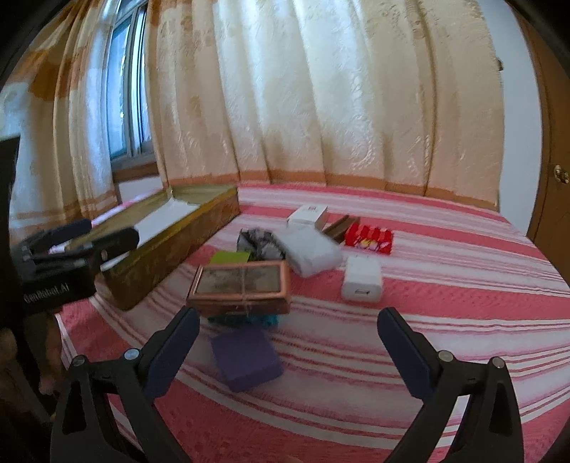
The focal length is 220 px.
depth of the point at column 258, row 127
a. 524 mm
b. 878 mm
a. 524 mm
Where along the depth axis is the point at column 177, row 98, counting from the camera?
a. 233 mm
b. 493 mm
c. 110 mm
b. 493 mm
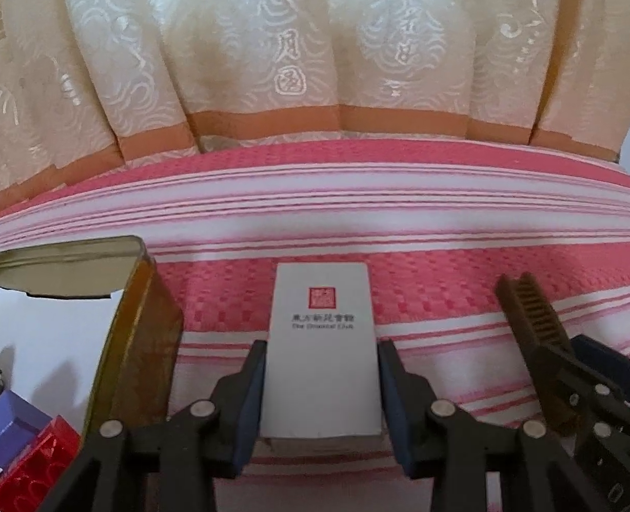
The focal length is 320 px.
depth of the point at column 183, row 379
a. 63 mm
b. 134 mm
b. 134 mm
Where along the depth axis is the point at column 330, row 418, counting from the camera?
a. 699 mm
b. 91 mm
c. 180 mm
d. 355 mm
b. 91 mm
